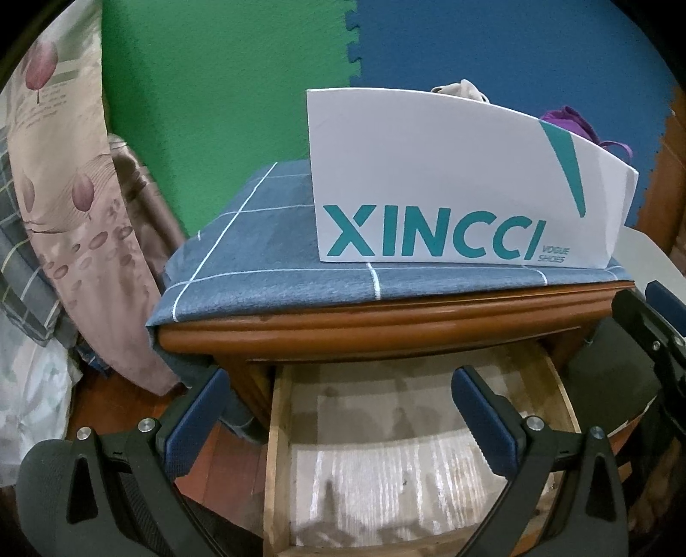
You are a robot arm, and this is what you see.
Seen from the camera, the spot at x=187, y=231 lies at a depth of 578 millimeters.
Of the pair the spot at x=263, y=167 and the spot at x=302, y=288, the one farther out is the spot at x=263, y=167.
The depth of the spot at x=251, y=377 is 246 millimeters.
